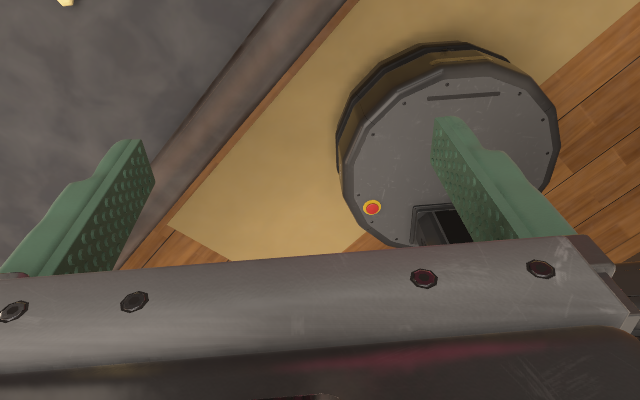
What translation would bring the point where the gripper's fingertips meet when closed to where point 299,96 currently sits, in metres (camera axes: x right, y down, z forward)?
(-0.047, -0.272, 1.000)

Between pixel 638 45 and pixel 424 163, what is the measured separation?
28.19 inches

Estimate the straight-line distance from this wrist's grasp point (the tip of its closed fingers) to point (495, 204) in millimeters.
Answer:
81

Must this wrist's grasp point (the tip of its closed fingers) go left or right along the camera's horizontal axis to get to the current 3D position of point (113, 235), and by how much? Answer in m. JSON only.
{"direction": "left", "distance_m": 0.053}

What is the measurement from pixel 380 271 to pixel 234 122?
0.345 meters

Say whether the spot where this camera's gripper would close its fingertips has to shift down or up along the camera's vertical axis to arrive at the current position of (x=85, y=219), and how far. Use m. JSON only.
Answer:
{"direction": "down", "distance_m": 0.025}

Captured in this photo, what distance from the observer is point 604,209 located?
4.818 feet

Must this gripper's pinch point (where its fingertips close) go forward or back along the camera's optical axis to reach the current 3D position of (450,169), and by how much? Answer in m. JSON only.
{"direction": "back", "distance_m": 0.018}

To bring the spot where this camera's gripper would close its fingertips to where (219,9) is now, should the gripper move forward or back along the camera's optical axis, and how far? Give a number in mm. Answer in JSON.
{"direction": "forward", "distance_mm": 189}

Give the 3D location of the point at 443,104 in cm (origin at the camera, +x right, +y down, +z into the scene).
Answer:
(27.9, -21.6, 93.2)

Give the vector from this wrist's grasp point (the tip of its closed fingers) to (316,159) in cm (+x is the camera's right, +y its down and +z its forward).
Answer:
(0.0, -10.6, 111.9)

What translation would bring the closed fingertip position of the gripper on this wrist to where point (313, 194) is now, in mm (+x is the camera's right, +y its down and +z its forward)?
(-10, 1, 1193)

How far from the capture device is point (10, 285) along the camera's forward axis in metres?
0.076

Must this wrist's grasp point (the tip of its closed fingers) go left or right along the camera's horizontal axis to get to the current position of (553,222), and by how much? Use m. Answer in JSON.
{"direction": "right", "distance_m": 0.069}

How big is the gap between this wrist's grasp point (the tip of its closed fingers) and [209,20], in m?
0.251

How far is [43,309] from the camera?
0.071 metres

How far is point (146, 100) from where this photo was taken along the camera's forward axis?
1.289 ft

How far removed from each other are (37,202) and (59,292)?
46.0 cm

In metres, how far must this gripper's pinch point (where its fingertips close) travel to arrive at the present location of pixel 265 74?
0.231

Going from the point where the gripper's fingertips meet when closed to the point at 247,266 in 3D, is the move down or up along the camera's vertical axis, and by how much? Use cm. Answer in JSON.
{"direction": "down", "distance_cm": 3.2}
